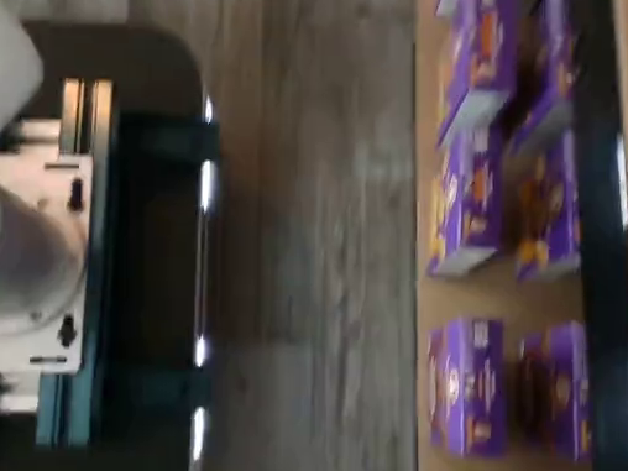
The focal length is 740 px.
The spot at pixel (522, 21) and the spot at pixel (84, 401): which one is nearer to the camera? The spot at pixel (84, 401), it seems.
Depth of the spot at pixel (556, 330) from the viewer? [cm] The camera is 82.0 centimeters from the spot at pixel (556, 330).
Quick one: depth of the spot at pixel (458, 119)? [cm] Depth: 90.9 centimeters.
